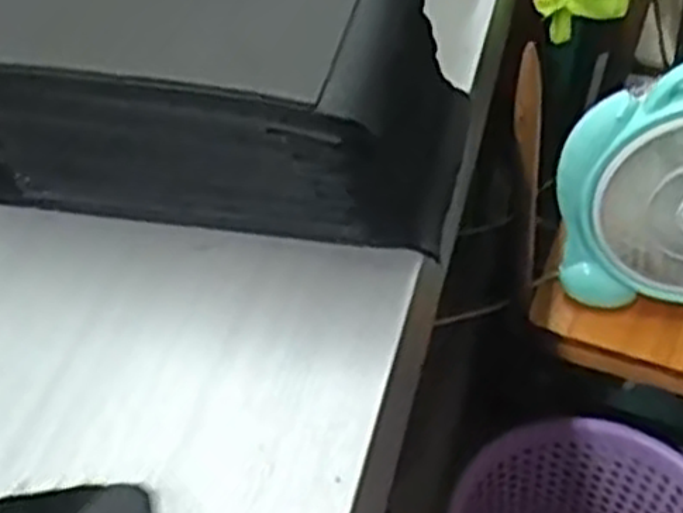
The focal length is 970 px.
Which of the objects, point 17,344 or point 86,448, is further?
point 17,344

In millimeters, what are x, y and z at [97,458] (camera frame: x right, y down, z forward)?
(-124, 103, 490)

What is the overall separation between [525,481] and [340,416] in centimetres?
61.6

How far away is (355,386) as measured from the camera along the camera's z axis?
506 millimetres

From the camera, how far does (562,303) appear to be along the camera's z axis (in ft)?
3.004

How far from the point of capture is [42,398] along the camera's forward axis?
52.0 cm

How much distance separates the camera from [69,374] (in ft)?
1.733

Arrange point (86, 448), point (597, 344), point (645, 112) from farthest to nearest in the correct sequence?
point (597, 344) > point (645, 112) > point (86, 448)

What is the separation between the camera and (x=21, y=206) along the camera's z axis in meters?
0.609

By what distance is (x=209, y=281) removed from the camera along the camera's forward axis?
0.557m

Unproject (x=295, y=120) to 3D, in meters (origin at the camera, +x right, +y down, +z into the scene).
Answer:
(-0.024, -0.071, 0.501)

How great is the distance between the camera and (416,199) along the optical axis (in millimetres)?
548

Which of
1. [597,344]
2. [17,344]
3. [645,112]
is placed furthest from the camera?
[597,344]

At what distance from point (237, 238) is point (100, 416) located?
0.443 feet

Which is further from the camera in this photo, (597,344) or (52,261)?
(597,344)

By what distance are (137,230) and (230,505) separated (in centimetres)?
19.8

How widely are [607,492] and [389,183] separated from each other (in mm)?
665

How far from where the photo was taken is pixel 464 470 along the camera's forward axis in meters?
1.036

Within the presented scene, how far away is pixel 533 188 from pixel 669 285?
184 mm

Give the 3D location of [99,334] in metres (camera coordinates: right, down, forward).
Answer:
(-0.137, 0.044, 0.544)

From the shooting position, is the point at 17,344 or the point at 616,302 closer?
the point at 17,344

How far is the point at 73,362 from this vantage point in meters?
0.533

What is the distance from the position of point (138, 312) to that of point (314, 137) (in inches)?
5.76
